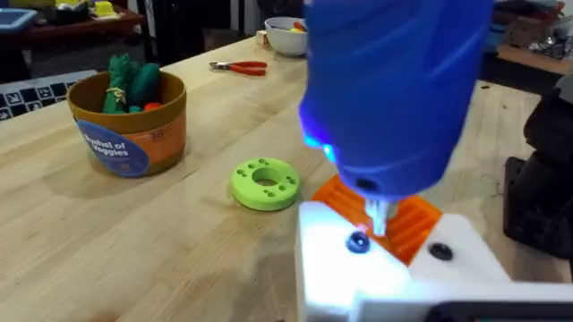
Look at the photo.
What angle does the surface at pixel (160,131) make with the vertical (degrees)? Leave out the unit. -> 5
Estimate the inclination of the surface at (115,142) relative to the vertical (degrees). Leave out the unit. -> 4
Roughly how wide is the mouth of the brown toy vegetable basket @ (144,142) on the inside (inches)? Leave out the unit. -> 4.9
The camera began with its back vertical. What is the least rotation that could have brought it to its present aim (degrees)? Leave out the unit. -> 36
